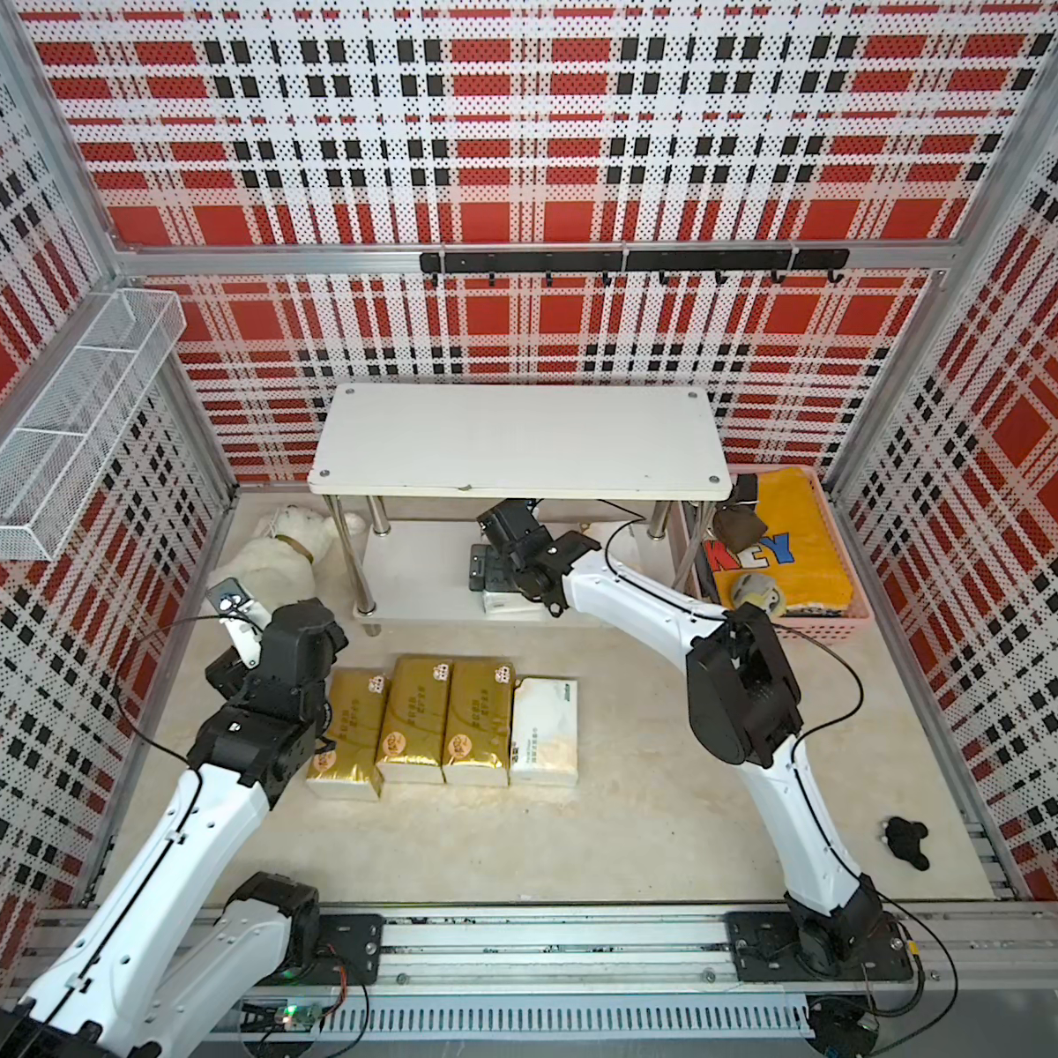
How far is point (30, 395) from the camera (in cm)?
73.9
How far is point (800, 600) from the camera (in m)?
0.98
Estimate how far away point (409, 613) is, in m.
0.96
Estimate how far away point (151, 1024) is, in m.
0.47
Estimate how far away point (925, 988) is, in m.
0.71
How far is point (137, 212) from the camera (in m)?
0.88
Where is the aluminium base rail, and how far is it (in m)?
(645, 982), 0.738 m
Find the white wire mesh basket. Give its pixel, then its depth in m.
(26, 502), 0.698 m
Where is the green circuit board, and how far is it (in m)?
(268, 1016), 0.710 m
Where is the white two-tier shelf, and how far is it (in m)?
(627, 488), 0.751 m
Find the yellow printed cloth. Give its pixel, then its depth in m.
(800, 547), 1.041 m
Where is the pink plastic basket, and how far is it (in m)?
(779, 543), 1.050 m
